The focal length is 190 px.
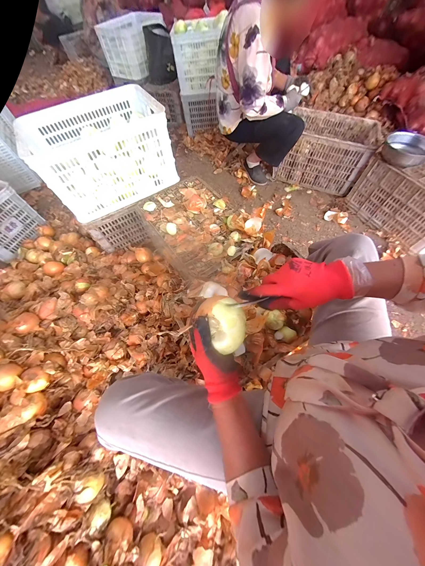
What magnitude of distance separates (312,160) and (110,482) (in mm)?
1623

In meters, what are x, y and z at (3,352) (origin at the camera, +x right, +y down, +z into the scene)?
(-0.626, 0.209, 0.581)

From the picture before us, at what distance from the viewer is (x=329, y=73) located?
1.31m

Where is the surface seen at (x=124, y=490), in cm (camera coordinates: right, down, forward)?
(-25.1, 59.1, 55.3)

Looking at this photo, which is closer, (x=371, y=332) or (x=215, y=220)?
(x=371, y=332)

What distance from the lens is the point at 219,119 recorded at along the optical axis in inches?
41.83

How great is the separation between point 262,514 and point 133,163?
98.4cm

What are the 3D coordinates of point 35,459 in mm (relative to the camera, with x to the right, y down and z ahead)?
(-468, 466, 513)

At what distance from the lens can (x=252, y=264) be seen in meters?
0.68

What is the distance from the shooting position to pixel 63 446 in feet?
1.73

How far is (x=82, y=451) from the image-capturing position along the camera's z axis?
539mm

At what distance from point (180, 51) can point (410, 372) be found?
1733mm

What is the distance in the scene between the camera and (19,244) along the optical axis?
3.313 feet

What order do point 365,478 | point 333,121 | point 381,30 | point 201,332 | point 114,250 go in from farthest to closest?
point 381,30 > point 333,121 > point 114,250 > point 201,332 > point 365,478

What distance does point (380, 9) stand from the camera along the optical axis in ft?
4.25

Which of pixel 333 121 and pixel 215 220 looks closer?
pixel 215 220

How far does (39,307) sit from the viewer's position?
2.363 ft

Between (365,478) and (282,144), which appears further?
(282,144)

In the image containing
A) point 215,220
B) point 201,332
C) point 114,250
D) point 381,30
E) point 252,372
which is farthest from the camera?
point 381,30

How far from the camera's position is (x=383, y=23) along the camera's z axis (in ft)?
4.44

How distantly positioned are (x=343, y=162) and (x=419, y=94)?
45.6 cm

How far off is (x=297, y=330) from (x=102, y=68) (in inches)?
107.89

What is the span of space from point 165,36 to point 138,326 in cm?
182.7
